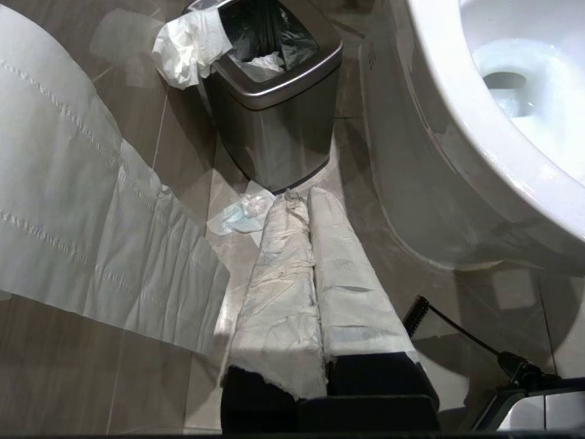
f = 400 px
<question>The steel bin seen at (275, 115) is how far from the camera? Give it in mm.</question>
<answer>approx. 593 millimeters</answer>
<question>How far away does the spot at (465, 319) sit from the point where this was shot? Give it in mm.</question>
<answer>approx. 705 millimeters</answer>
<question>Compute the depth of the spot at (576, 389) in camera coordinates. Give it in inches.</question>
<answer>approx. 16.9 inches</answer>
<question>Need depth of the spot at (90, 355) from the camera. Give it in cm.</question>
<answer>approx. 36.2 centimeters</answer>
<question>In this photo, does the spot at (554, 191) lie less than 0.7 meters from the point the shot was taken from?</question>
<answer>yep</answer>
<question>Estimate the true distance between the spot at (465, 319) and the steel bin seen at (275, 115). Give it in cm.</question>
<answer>approx. 47.9 centimeters</answer>
